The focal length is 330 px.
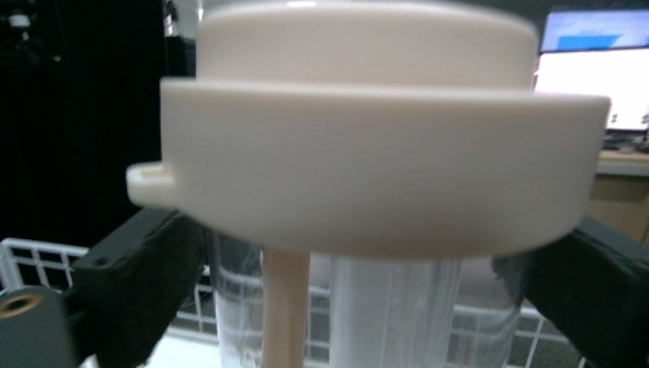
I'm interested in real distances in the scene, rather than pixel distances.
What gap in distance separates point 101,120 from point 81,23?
1.044 feet

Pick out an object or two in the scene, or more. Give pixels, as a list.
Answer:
- beige stick (286,307)
- clear jar (398,315)
- lid (368,146)

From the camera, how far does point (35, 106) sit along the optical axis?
1061 mm

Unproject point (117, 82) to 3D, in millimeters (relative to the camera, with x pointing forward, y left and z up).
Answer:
(1201, 752, 369)

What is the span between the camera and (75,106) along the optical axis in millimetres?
1112

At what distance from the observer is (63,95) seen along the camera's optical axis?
1.092 m

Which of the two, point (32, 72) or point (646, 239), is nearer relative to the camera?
point (32, 72)

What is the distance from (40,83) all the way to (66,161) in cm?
25.8

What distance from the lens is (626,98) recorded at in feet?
4.673

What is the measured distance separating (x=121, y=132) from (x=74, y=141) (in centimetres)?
15.2

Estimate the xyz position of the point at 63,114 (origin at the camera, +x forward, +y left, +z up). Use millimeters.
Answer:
(1101, 869, 231)

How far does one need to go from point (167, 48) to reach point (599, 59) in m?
1.804

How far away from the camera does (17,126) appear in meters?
1.045

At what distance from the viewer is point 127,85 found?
122.1 cm

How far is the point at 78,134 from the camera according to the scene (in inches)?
44.64

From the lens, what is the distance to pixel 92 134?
116.6 cm
